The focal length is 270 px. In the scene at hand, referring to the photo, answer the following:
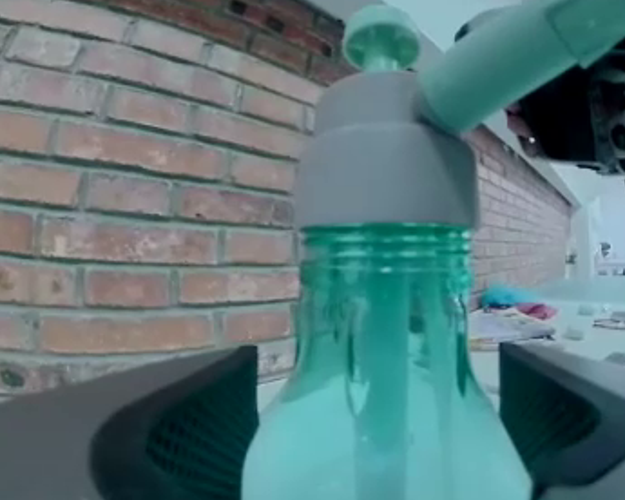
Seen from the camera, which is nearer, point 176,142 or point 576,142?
point 576,142

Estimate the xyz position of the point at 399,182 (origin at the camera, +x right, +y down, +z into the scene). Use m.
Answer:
(0.027, -0.022, 0.082)

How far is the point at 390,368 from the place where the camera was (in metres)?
0.084

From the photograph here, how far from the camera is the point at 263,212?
1.406 ft

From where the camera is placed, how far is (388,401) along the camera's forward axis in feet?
0.276

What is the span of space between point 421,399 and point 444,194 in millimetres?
70

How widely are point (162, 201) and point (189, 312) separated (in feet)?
0.488

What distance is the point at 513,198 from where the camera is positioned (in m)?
1.001

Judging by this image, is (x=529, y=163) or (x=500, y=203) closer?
(x=500, y=203)

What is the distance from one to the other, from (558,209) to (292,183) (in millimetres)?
2235

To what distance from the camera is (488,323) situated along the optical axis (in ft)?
1.859

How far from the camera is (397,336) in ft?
0.274

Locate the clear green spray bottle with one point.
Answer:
[383,477]

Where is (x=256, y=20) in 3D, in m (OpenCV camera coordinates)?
(-0.122, -0.393, 0.396)

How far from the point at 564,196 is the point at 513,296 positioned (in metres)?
1.723

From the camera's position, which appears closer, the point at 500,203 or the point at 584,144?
the point at 584,144

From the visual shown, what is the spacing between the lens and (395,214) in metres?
0.081

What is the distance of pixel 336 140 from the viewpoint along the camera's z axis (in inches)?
2.94
